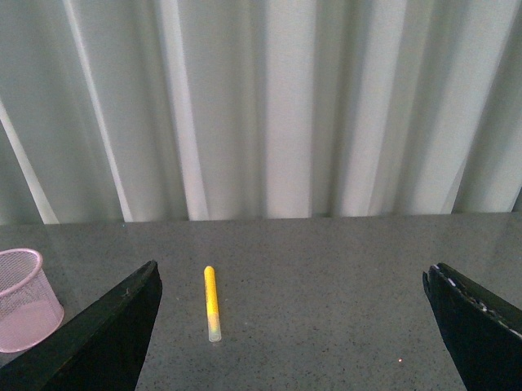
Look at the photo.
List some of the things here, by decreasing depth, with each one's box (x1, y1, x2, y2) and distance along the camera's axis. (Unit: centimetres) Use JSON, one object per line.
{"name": "white curtain", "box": [0, 0, 522, 224], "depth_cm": 54.3}
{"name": "yellow marker", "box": [204, 266, 221, 342], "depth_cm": 42.9}
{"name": "pink mesh cup", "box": [0, 248, 64, 353], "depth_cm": 39.1}

